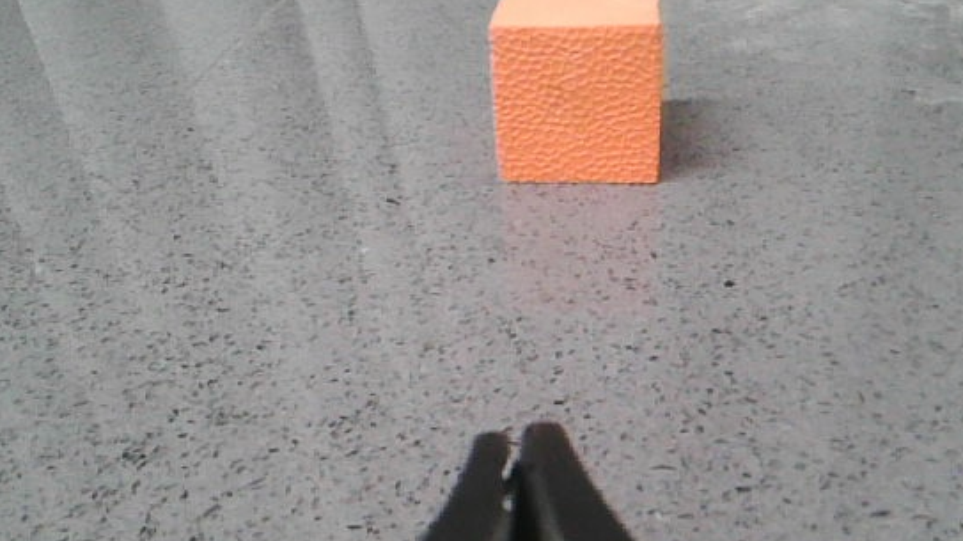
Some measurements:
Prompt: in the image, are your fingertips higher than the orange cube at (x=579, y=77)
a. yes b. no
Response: b

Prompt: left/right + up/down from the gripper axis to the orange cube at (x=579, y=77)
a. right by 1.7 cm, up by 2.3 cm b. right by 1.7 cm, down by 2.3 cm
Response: a

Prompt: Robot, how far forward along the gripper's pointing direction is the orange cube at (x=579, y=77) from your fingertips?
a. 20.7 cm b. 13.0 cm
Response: a

